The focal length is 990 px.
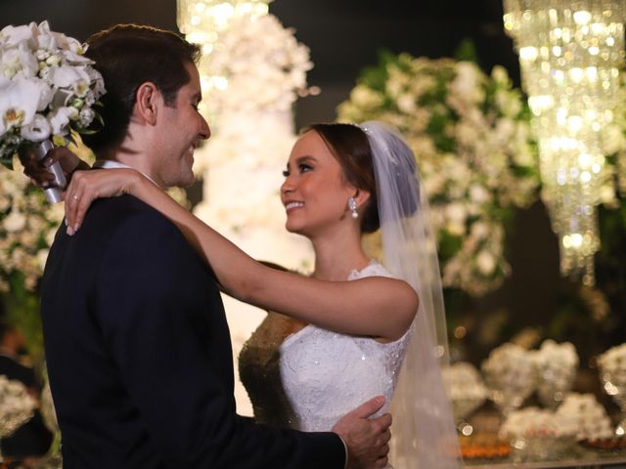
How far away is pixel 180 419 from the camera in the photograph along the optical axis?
1.90 meters

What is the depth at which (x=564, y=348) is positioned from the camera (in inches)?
185

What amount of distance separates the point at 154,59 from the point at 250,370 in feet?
3.66

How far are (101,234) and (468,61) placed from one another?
377 cm

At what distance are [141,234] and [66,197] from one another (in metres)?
0.29

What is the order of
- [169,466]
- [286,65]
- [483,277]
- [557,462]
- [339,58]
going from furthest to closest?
[339,58]
[483,277]
[286,65]
[557,462]
[169,466]

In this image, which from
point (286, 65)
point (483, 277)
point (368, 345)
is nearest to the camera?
point (368, 345)

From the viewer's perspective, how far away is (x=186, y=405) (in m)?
1.89

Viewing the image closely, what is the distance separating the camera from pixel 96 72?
2.07 metres

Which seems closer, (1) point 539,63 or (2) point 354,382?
(2) point 354,382

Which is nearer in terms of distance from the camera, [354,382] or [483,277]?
[354,382]

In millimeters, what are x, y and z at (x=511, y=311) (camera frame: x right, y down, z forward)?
(1835, 711, 9148)

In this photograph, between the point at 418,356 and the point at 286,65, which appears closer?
the point at 418,356

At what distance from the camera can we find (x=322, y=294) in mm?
2609

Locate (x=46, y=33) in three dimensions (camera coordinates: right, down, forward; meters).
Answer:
(-0.55, -0.42, 2.05)

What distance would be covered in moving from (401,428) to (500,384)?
176cm

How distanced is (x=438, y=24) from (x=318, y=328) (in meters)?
5.54

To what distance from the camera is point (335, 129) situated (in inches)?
122

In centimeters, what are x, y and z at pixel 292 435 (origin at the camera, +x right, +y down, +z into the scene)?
(-4, 43, 211)

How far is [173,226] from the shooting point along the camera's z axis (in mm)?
1984

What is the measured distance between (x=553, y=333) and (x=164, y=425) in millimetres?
6375

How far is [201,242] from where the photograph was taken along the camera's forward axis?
2318 mm

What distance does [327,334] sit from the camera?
2852 mm
